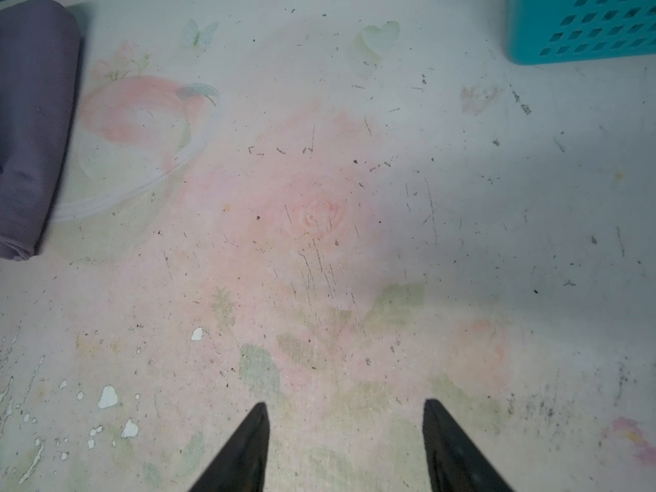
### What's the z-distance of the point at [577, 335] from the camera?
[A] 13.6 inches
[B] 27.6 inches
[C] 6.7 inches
C

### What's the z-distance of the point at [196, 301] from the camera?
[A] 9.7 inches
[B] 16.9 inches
A

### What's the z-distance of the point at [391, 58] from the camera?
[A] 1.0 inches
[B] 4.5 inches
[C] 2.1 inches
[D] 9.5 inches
D

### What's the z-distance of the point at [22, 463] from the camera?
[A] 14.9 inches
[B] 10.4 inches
B

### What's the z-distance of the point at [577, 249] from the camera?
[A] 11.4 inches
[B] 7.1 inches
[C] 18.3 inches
B

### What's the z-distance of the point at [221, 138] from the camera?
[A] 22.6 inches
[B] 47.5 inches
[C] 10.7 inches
C

